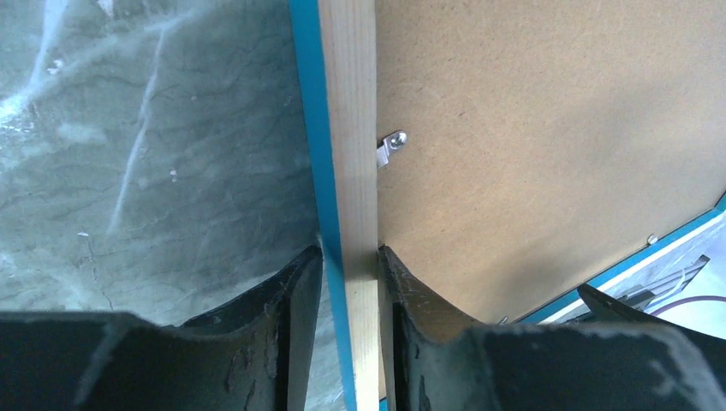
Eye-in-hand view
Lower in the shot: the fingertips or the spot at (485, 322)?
The spot at (485, 322) is lower in the shot.
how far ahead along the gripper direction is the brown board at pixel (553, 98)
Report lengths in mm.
Estimated 51 mm.
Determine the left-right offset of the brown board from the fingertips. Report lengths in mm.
Roughly 85 mm right for the brown board.
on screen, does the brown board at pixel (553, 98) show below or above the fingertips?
In the photo, the brown board at pixel (553, 98) is above the fingertips.
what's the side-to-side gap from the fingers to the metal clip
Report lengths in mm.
Just about 17 mm right.
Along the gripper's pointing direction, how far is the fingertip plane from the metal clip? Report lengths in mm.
17 mm in the pointing direction.
